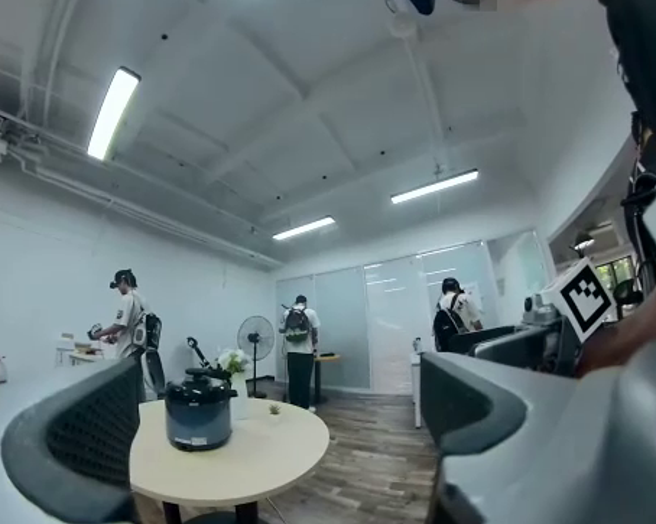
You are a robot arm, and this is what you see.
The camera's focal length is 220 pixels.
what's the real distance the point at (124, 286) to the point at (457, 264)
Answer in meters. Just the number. 4.90
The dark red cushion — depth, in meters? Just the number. Not visible
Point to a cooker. (198, 415)
